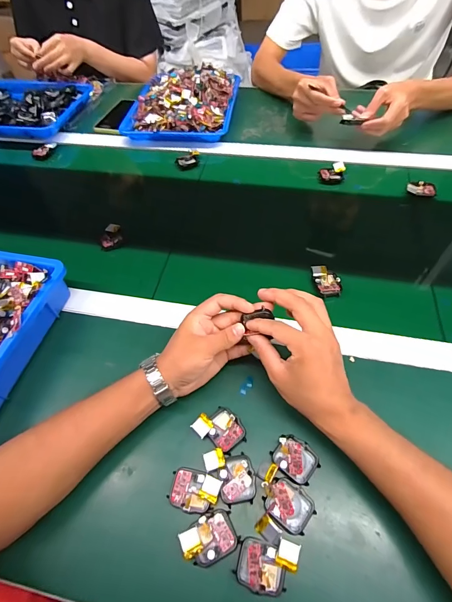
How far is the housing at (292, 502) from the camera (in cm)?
32.9
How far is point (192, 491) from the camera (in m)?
0.335
